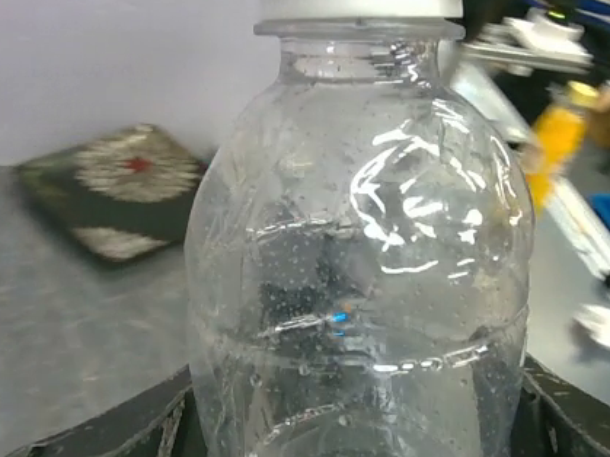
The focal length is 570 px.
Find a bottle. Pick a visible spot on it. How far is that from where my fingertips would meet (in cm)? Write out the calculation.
Where the fingertips would meet: at (364, 336), depth: about 14.9 cm
Bottle: at (360, 230), depth: about 7.4 cm
Ahead = object depth - fingertip depth = 7.4 - 14.9 = -7.5 cm
Right of the fingertips: about 0.0 cm
Down from the fingertips: about -2.3 cm
Straight-line distance = sqrt(ahead^2 + right^2 + down^2) = sqrt((-7.5)^2 + 0.0^2 + (-2.3)^2) = 7.8 cm
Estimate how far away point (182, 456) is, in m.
0.084
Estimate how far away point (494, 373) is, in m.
0.086
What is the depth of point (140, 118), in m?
0.734
